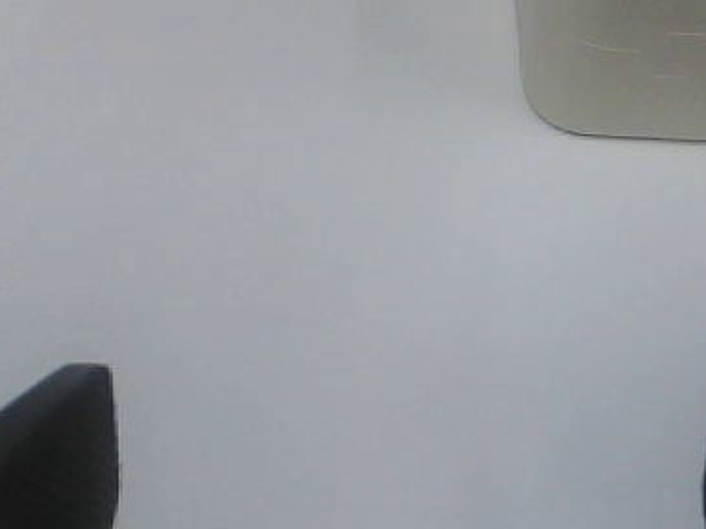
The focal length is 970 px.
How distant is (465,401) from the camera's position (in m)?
0.396

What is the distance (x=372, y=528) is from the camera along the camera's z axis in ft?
1.200

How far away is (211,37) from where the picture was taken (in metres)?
0.515

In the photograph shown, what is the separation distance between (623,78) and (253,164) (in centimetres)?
17.9

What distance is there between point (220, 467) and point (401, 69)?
0.231m

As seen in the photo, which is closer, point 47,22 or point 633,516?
point 633,516

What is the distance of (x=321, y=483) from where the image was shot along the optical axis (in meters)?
0.376

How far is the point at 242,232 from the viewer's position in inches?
17.42

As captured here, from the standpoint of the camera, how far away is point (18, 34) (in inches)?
20.15

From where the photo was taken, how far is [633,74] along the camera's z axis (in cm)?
44.2

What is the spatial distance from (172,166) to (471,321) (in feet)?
0.526

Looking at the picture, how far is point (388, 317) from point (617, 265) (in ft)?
0.356

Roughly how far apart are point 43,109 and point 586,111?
265 mm

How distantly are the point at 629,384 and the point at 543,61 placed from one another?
0.161 meters

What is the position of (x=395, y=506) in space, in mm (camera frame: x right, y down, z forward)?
(16, 89, 370)

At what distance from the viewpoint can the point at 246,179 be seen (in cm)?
45.9

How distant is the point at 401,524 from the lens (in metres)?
0.366

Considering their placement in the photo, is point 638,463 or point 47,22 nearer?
point 638,463

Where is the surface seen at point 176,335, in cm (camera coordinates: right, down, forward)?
(-7.3, 2.9, 41.1)

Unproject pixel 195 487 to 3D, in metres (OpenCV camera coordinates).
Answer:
(-0.058, 0.082, 0.374)
